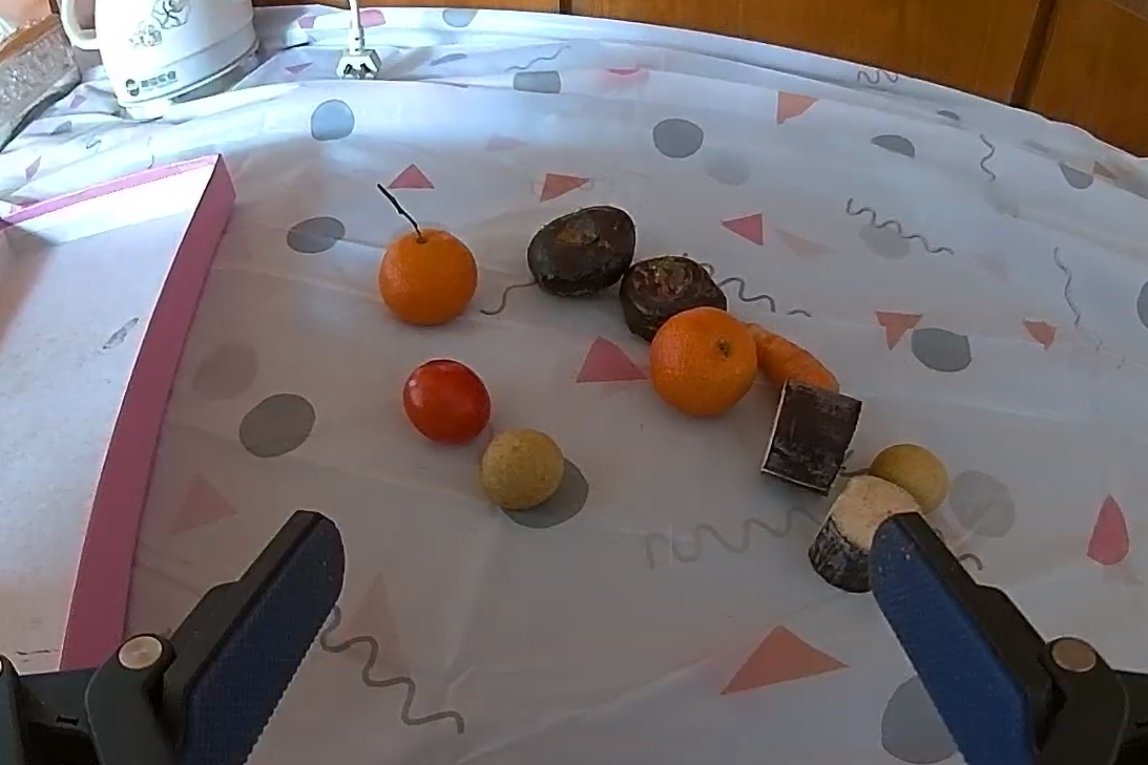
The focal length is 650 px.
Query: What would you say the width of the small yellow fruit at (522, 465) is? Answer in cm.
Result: My estimate is 2.6 cm.
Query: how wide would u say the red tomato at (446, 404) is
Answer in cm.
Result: Looks like 3.0 cm.
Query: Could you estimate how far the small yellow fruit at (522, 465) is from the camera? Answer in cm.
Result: Depth: 19.5 cm.
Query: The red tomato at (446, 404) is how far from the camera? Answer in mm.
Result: About 210 mm from the camera.
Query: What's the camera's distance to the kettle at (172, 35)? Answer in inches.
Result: It's roughly 15.8 in from the lens.
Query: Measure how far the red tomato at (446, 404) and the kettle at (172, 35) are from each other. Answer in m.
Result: roughly 0.440 m
